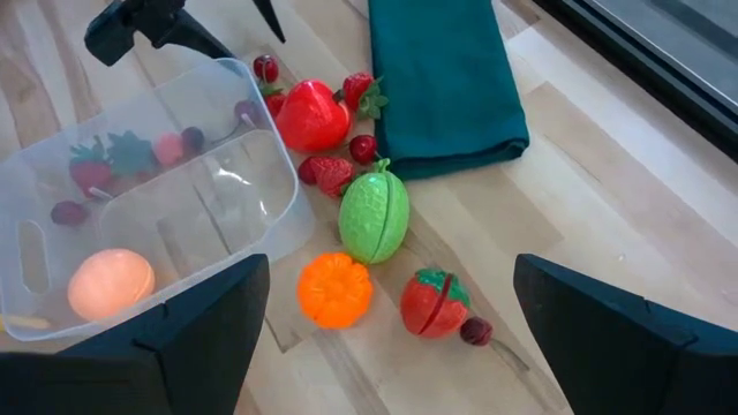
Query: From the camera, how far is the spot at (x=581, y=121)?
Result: The distance from the camera to the spot at (x=581, y=121) is 12.1 inches.
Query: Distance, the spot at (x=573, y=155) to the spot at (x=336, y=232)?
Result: Measured point to point, the spot at (x=573, y=155) and the spot at (x=336, y=232) are 7.9 inches apart.
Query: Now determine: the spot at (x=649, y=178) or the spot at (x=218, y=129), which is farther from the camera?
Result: Out of the spot at (x=649, y=178) and the spot at (x=218, y=129), the one further from the camera is the spot at (x=218, y=129).
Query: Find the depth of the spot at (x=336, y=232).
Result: The range from the camera to the spot at (x=336, y=232) is 11.8 inches.
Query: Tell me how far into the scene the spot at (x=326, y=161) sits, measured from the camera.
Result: Measured from the camera, the spot at (x=326, y=161) is 11.5 inches away.
